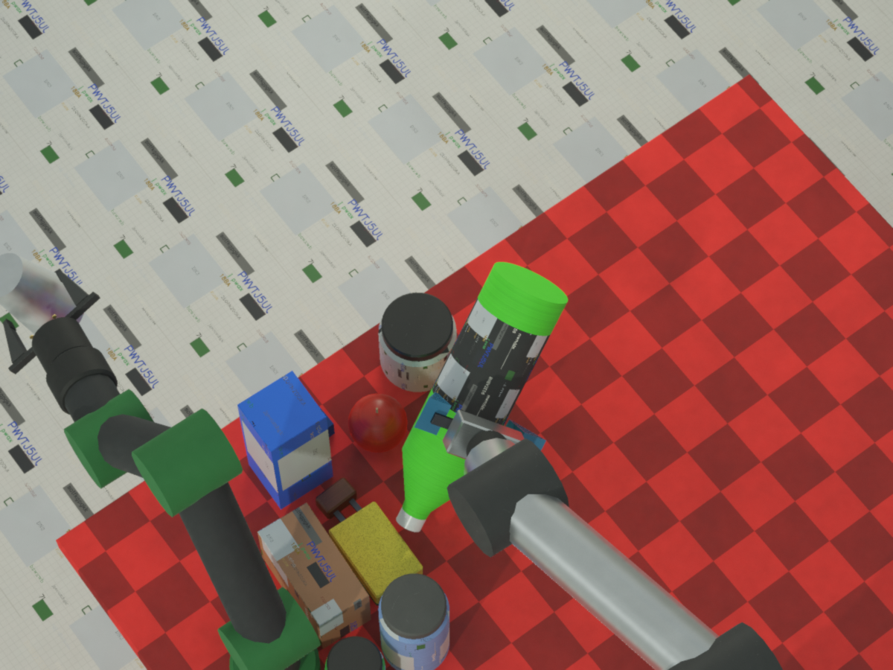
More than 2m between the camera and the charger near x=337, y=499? yes
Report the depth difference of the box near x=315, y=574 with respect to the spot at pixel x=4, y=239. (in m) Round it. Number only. -1.0
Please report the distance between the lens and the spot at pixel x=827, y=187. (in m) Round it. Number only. 2.9
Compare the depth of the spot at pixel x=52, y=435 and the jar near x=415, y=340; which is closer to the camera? jar near x=415, y=340
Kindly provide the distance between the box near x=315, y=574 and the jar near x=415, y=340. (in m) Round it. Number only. 0.3
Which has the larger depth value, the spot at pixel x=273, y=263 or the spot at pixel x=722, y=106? spot at pixel x=273, y=263
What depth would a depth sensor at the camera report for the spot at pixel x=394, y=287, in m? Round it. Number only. 3.6
